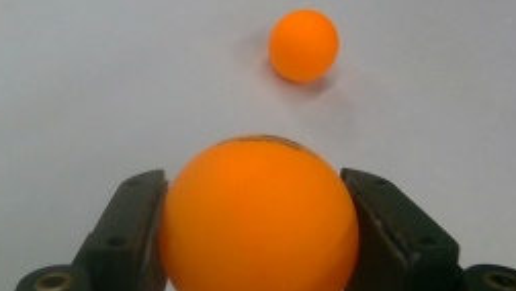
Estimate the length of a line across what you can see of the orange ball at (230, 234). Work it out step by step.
Physical size ≈ 3.6 cm
Edges: (160, 234), (357, 234)
Apparent size = 357 - 160 = 197 px
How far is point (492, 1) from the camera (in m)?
0.358
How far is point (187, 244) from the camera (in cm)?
7.9
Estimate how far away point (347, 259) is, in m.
0.079
